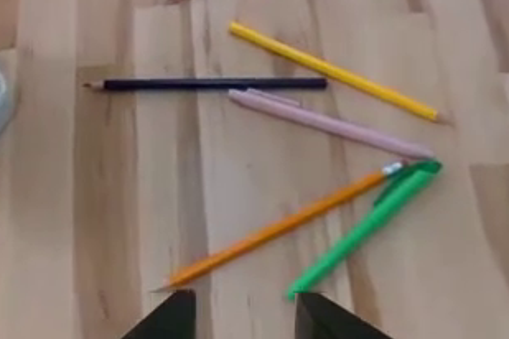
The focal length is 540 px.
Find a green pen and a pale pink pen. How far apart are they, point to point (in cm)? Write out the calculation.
Green pen: at (417, 176), depth ≈ 35.4 cm
Pale pink pen: at (277, 106), depth ≈ 37.7 cm
Offset in the image plane ≈ 10.4 cm
Depth offset = 37.7 - 35.4 = 2.3 cm
Total distance = sqrt(offset in the image plane^2 + depth offset^2) = sqrt(10.4^2 + 2.3^2) = 10.7 cm
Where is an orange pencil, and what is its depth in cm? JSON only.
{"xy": [376, 178], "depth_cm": 36.0}
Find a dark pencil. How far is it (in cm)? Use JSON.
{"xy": [116, 83], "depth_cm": 38.5}
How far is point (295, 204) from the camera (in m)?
0.36
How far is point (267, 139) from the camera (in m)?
0.38
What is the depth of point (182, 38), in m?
0.40
